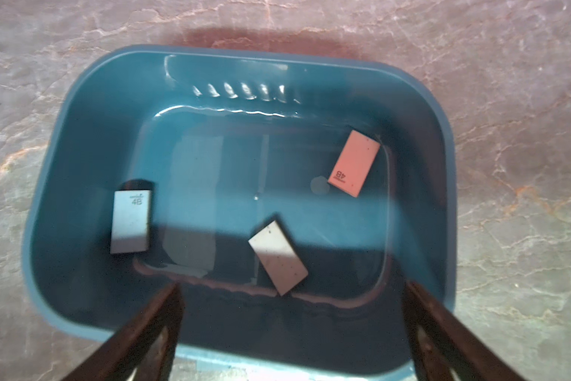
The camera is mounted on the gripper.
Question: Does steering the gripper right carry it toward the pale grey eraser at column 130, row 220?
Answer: nope

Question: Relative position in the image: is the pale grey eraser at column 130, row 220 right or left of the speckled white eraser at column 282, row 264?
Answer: left

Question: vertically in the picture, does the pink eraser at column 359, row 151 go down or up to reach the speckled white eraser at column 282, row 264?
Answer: down

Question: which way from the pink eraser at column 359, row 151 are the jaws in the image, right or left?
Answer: left

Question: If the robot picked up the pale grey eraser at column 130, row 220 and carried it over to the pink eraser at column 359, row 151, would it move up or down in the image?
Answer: up

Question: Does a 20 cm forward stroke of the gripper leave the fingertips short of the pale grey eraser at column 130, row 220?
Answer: nope

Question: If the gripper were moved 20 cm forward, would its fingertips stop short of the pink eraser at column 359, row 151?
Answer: nope

